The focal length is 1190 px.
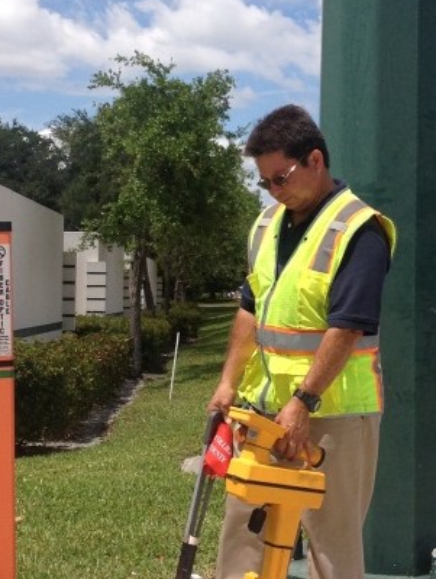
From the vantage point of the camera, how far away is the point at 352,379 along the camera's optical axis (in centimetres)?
375

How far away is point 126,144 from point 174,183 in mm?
1235

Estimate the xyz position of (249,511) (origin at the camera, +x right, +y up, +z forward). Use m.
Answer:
(0.10, -0.73, 3.89)

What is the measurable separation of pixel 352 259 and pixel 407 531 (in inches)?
62.6

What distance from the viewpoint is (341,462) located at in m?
3.74

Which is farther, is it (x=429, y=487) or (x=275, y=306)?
(x=429, y=487)

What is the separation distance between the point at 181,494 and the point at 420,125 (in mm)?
3897

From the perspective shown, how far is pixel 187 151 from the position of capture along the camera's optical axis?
22.9 metres

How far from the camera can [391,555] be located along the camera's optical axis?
4.77 m

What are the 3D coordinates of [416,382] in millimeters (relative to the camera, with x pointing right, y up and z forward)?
(796, -375, 4772)

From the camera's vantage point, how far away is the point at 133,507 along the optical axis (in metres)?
7.41

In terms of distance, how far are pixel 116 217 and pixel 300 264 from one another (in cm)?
2043

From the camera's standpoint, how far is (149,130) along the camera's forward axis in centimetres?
2280

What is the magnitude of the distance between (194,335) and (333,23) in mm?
35540

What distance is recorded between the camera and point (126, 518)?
7.03m

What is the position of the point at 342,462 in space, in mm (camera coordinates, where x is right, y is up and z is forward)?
(392, -545, 3744)

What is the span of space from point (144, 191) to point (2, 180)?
5448 centimetres

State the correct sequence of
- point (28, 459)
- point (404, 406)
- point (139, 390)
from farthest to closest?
point (139, 390)
point (28, 459)
point (404, 406)

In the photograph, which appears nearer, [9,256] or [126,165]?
[9,256]

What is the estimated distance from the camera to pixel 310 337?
3.70 m

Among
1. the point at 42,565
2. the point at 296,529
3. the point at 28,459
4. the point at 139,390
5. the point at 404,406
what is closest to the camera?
the point at 296,529

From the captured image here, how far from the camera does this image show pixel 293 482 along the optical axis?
3.52 metres
